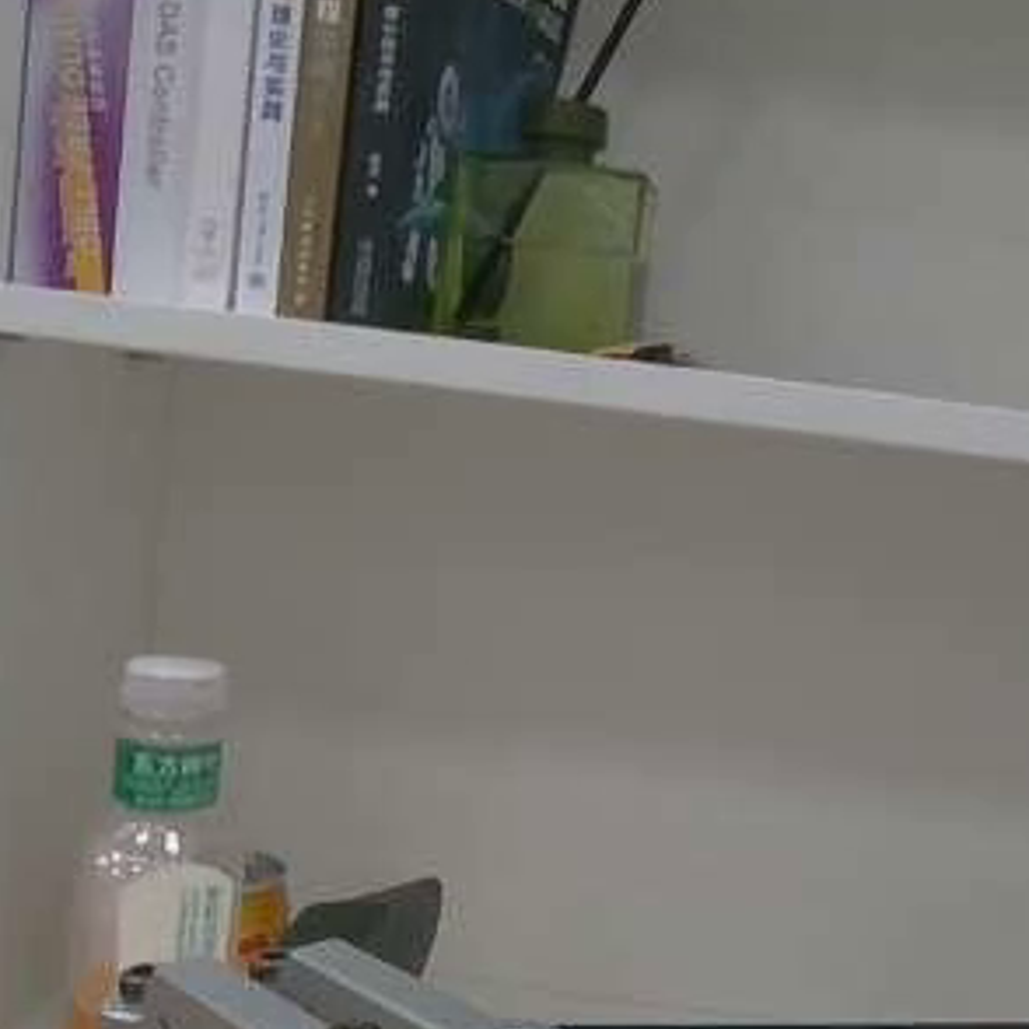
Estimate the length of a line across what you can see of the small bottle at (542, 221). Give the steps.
Real size ≈ 9.0 cm
Edge pixels: (449, 210), (647, 234)
Apparent size = √((647 − 449)² + (234 − 210)²) = 199 px
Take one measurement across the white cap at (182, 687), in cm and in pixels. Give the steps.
Real size ≈ 4.0 cm
Edge pixels: (120, 687), (225, 687)
Apparent size = 225 − 120 = 105 px
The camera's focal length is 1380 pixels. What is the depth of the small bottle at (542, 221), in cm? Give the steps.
Depth = focal length × real size ÷ apparent size = 1380 × 9.0 ÷ 199 = 62.4 cm
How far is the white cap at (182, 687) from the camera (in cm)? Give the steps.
Depth = focal length × real size ÷ apparent size = 1380 × 4.0 ÷ 105 = 52.6 cm
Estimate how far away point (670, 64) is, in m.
0.733
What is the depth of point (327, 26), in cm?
55.1
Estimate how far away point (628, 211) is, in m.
0.612
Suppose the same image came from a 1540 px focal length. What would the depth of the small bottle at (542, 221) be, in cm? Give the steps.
Depth = focal length × real size ÷ apparent size = 1540 × 9.0 ÷ 199 = 69.6 cm
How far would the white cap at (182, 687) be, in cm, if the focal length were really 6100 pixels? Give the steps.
Depth = focal length × real size ÷ apparent size = 6100 × 4.0 ÷ 105 = 232.4 cm
